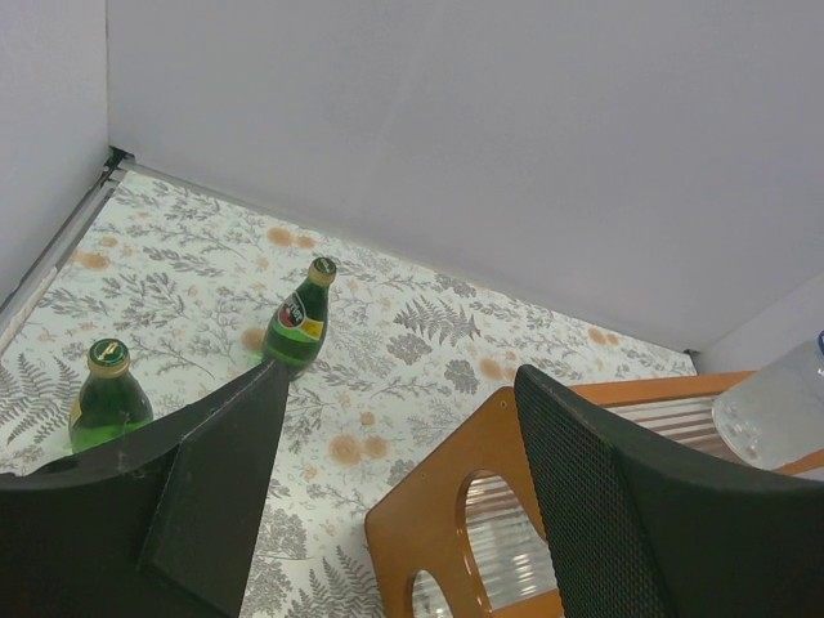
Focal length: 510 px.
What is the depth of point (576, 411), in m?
0.102
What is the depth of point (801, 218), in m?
0.824
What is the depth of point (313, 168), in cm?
78.3
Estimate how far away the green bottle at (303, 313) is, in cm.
56.0
